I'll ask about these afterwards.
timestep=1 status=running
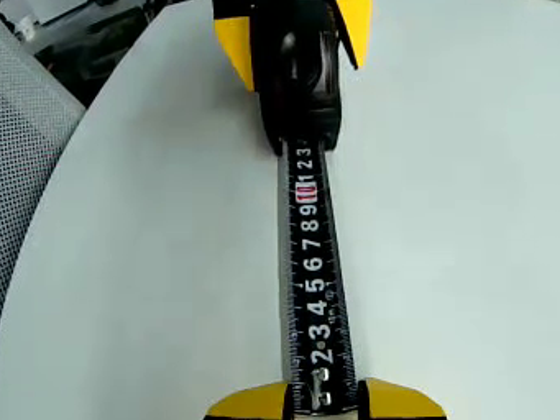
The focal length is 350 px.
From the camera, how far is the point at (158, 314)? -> 6.2 inches
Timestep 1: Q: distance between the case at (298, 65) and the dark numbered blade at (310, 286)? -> 4.5 inches
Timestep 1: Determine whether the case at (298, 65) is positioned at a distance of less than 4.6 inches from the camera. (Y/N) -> N
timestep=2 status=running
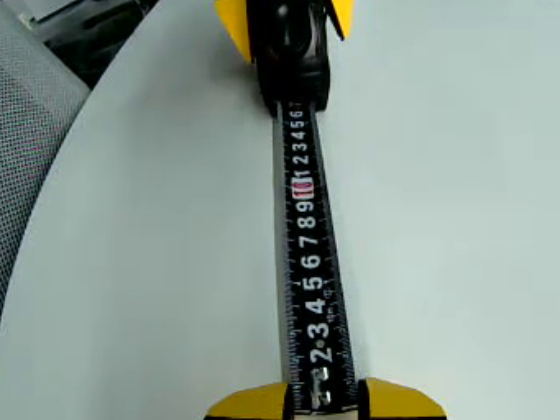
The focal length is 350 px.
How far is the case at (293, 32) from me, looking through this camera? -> 7.4 inches
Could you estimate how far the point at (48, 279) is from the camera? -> 6.9 inches
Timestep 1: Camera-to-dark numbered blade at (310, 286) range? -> 5.3 inches
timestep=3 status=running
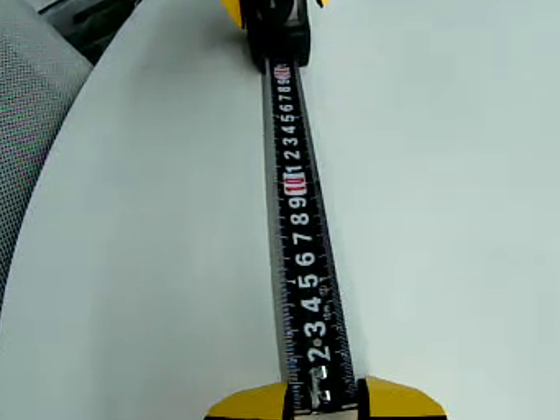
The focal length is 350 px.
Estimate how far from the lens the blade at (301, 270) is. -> 5.4 inches
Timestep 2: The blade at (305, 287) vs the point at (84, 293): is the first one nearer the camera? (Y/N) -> Y
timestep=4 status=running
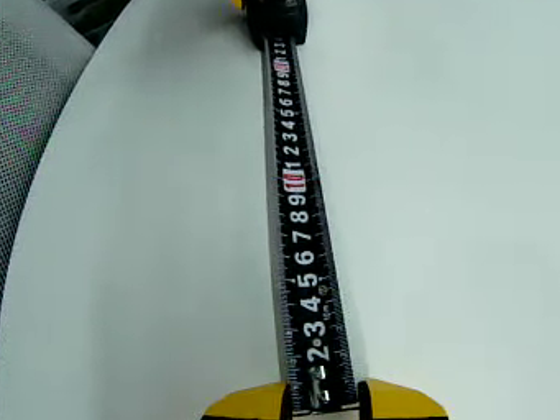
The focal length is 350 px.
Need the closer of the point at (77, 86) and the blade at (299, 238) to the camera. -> the blade at (299, 238)
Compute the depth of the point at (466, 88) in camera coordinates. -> 7.6 inches
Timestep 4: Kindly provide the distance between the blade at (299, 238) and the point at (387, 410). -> 3.3 inches
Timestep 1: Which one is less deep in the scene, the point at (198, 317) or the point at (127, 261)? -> the point at (198, 317)
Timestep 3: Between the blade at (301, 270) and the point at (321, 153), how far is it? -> 3.1 inches
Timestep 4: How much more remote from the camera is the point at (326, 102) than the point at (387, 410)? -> 4.8 inches
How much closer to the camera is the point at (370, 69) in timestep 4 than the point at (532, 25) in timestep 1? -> 3.0 inches
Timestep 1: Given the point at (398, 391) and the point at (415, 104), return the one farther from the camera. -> the point at (415, 104)
